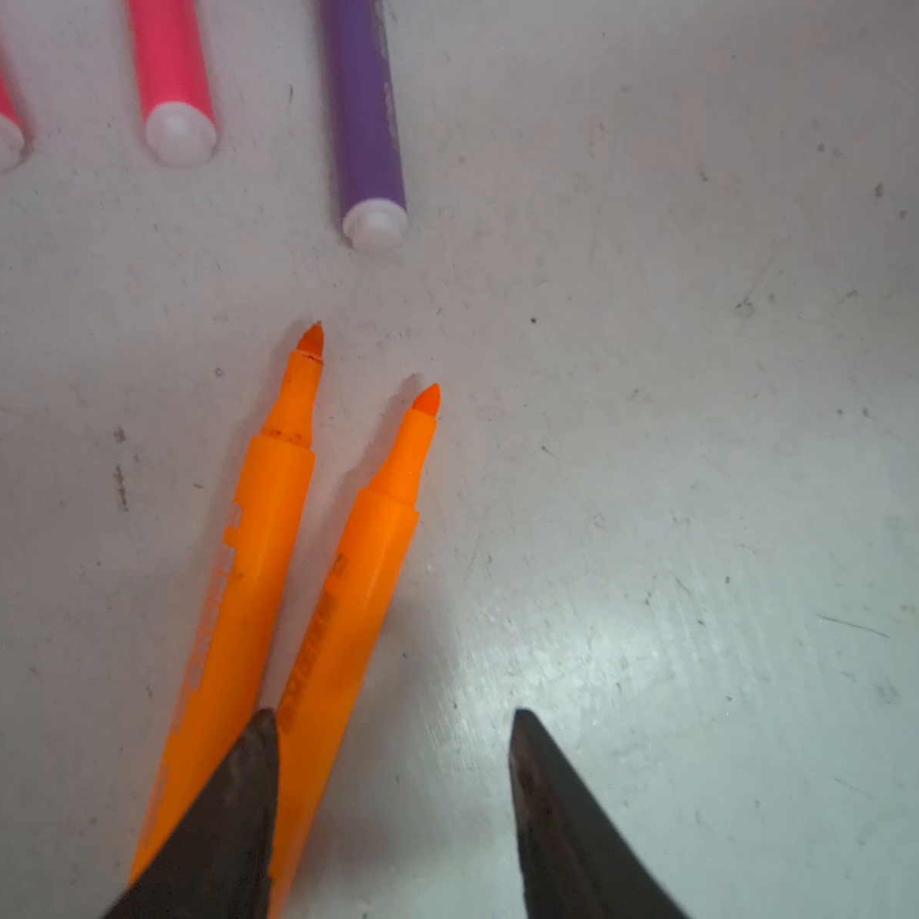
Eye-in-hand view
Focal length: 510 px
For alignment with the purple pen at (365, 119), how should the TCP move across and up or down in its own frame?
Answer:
left 0.6cm; up 9.8cm
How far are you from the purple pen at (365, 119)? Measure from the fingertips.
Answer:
roughly 12.6cm
